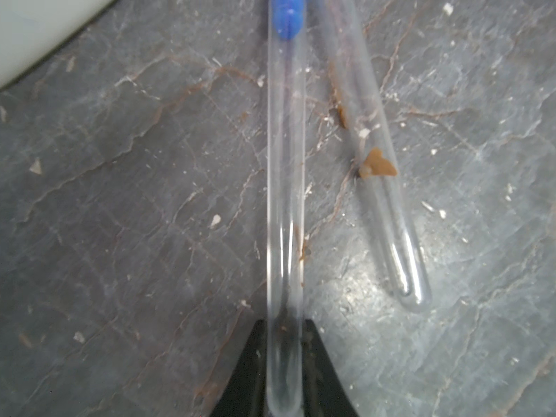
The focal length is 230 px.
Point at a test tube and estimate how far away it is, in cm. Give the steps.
Position in the image: (352, 73)
Edges: (355, 158), (393, 148)
Apparent size = √((393 - 355)² + (158 - 148)²) = 39 px
Actual size ≈ 1.6 cm
Depth = focal length × actual size / apparent size = 230 × 1.6 / 39 = 9.4 cm
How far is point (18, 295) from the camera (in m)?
0.094
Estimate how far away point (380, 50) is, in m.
0.099
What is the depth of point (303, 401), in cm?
9.3
